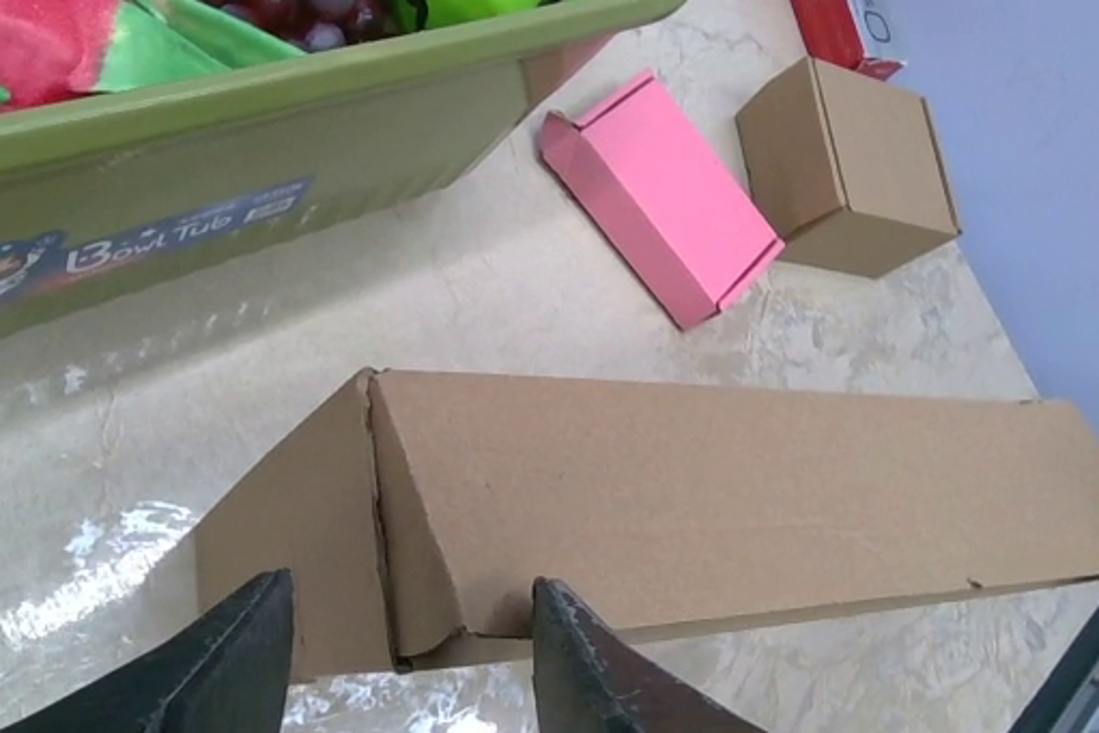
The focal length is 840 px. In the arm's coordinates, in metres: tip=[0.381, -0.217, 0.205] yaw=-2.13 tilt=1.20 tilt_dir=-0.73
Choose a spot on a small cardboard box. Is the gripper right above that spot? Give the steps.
Small cardboard box: at (702, 510)
Where the gripper would land: (373, 604)
Gap right in the picture: about 0.068 m
Gap up in the picture: about 0.023 m
Picture right, in the arm's axes = (cos(yaw), sin(yaw)) = (cos(-2.13), sin(-2.13)) = (-0.531, -0.848)
Picture up, in the arm's axes = (-sin(yaw), cos(yaw)) = (0.848, -0.531)
Move = gap right * picture right + gap up * picture up = 0.068 * (-0.531, -0.848) + 0.023 * (0.848, -0.531) = (-0.017, -0.070) m
Goal = tip + move = (0.381, -0.217) + (-0.017, -0.070) = (0.364, -0.287) m
Length of the move = sqrt((-0.017)^2 + (-0.070)^2) = 0.072 m
Lined up (within 0.02 m)? 0.072 >= 0.02, so no
